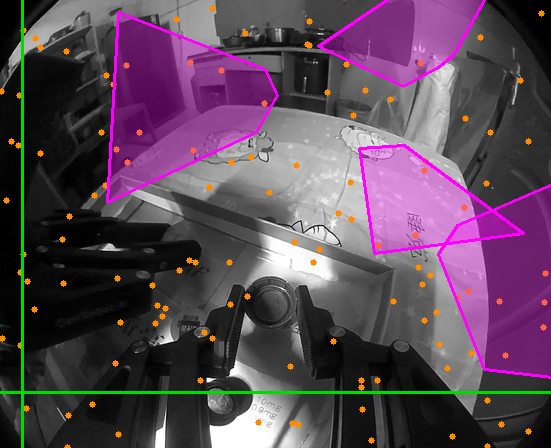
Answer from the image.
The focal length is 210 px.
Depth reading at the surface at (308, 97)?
1232 mm
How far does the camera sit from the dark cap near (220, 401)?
90 mm
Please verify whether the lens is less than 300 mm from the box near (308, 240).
Yes
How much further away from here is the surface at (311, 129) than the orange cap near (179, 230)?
154 mm
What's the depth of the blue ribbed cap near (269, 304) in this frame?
118 mm
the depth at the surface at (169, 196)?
184 mm
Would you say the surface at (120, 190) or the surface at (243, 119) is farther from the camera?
The surface at (243, 119)
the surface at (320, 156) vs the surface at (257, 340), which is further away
The surface at (320, 156)
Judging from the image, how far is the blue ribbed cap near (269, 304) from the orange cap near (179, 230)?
88 mm
